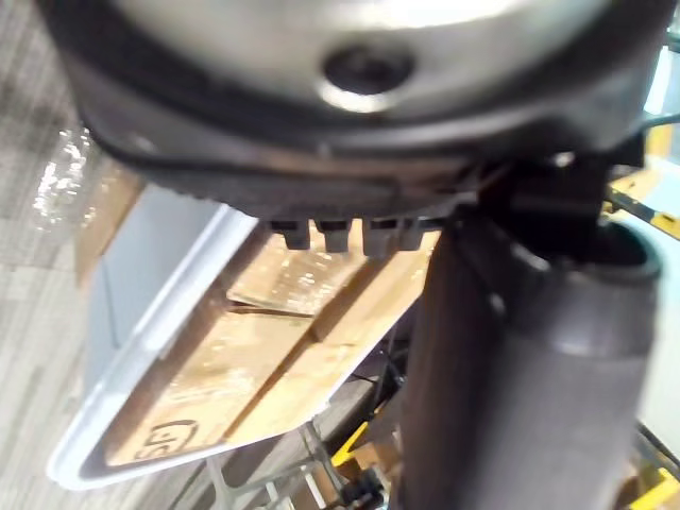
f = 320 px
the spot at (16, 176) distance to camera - 0.642 m
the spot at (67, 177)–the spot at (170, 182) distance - 0.884 m
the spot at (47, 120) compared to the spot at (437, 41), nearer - the spot at (437, 41)
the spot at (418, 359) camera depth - 0.067 m
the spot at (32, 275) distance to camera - 0.797 m
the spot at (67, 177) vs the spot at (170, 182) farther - the spot at (67, 177)
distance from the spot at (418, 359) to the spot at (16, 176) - 0.939 m
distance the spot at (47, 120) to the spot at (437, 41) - 0.873 m
